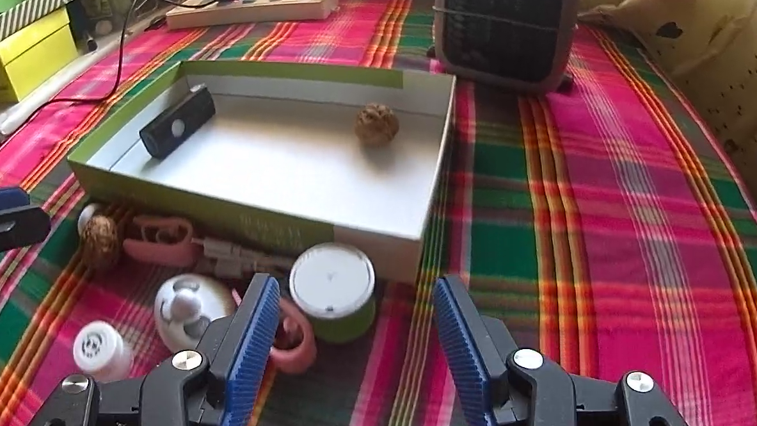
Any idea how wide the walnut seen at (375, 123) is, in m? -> Roughly 0.028 m.
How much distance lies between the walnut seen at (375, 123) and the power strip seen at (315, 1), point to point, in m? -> approx 0.289 m
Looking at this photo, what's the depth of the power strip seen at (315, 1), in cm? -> It's 45.5 cm away.
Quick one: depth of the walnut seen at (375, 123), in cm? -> It's about 24.6 cm away.
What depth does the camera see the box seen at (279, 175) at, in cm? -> The box seen at (279, 175) sits about 24.6 cm away.
